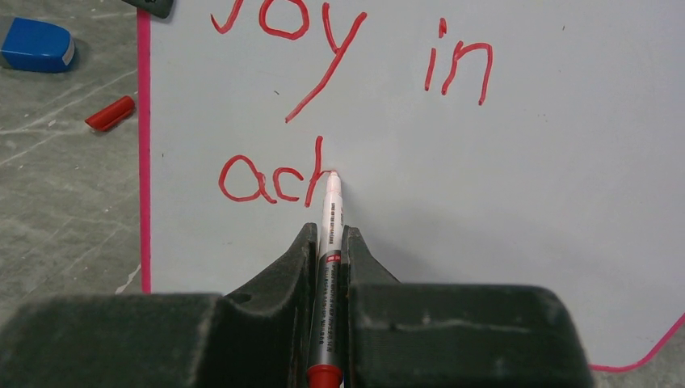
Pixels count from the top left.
From the surface at 5,240 to the surface at 126,153 it is 103 mm.
The real-world distance between the surface at 461,95 and the red marker at pixel 331,196 is approximately 89 mm.
Seen from the camera, the red marker at pixel 331,196 lies at a depth of 171 mm.
